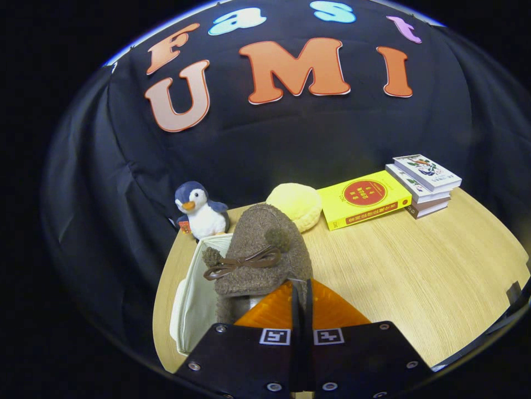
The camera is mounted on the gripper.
Q: Compute the depth difference, the stuffed penguin seen at (198, 211) minus the round wooden table seen at (414, 271). Use millimetres.
A: Around 255 millimetres
Q: Which object lies further away from the lens, the yellow book seen at (364, 198) or the open pale storage box seen at (196, 294)?
A: The yellow book
Q: Does the camera see the yellow plush seen at (295, 206) from a shorter distance than pixel (255, 202)?
A: Yes
Q: From the camera's viewpoint, is pixel (212, 207) closer in than pixel (409, 226)?
A: No
Q: Tell me the distance from the camera to pixel (223, 119). Use millimetres.
A: Around 601 millimetres
Q: Could you figure out which of pixel (428, 102) and pixel (429, 316) is farther away?
A: Pixel (428, 102)
Q: Find out if pixel (209, 181) is farther than 500 millimetres from the camera
A: Yes
